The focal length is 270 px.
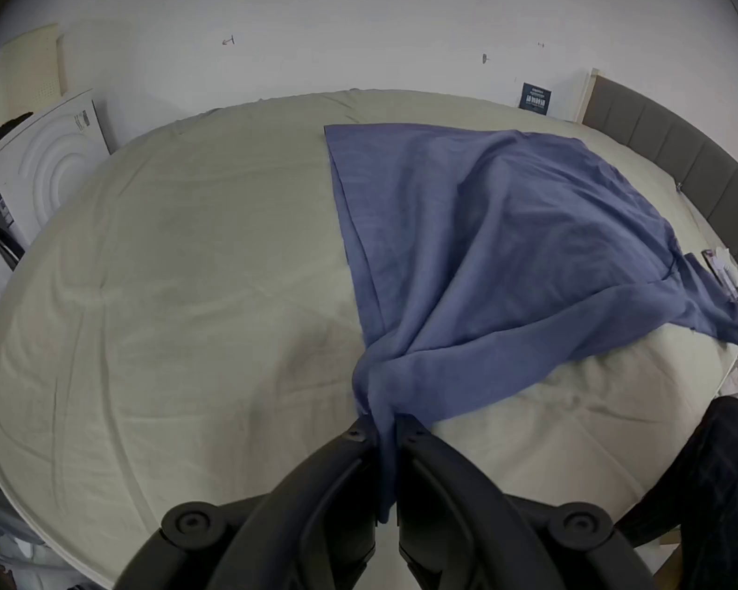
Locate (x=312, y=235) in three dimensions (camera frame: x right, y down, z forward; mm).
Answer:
(-47, -50, 215)

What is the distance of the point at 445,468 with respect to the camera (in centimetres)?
6.3

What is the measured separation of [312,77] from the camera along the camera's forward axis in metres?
0.75

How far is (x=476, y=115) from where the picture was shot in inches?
21.39

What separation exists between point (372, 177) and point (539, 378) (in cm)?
24.5

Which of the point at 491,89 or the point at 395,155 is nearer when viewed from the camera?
the point at 395,155

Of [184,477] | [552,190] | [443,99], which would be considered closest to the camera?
[184,477]

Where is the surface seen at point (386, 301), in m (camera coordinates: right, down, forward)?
(0.011, 0.004, 0.170)

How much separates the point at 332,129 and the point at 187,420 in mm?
413

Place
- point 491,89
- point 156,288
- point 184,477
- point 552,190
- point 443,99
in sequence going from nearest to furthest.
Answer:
point 184,477 < point 156,288 < point 552,190 < point 443,99 < point 491,89

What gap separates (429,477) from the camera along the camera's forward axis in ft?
0.20

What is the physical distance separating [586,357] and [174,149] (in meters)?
0.73

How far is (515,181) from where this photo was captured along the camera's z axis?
0.27 metres

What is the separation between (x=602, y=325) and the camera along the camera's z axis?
0.14 metres

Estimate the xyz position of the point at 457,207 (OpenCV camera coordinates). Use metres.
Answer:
(0.079, -0.080, 0.223)

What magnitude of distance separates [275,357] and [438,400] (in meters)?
0.10

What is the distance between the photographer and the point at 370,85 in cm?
80.3

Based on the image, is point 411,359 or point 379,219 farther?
point 379,219

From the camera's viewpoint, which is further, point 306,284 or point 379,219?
point 379,219

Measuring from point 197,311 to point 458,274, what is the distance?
0.19 metres

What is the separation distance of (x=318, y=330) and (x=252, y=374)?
0.05m

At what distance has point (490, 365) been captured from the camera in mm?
133

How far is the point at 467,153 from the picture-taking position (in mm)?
296
